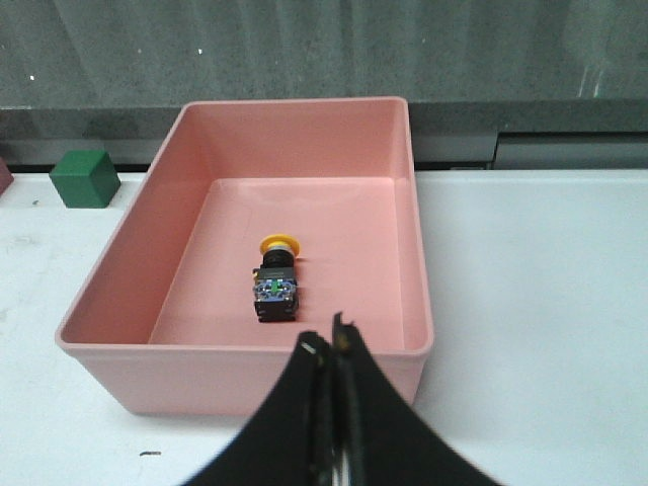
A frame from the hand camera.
### Tell me how much farther the gripper must advance to line up with the yellow-capped push-button switch at (277, 279). Say it as you would aloud.
twenty-nine centimetres

### I need to line up with the yellow-capped push-button switch at (277, 279). How far sideways? Say it as you would aloud.
left four centimetres

